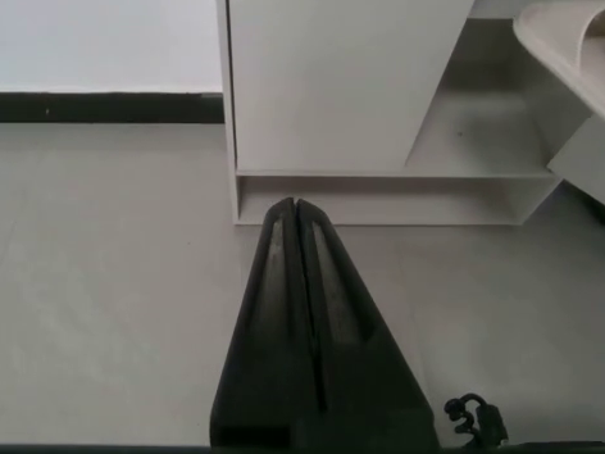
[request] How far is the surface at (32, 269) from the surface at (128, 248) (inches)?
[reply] Around 5.8 inches.
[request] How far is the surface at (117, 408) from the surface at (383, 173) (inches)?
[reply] Around 18.9 inches.
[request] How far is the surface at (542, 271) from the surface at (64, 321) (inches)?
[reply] Around 29.4 inches.
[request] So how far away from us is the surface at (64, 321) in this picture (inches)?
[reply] Close to 22.3 inches.
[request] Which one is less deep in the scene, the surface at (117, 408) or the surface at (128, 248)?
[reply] the surface at (117, 408)
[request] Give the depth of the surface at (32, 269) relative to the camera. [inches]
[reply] Roughly 23.7 inches from the viewpoint.
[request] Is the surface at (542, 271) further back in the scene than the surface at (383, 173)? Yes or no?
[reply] yes
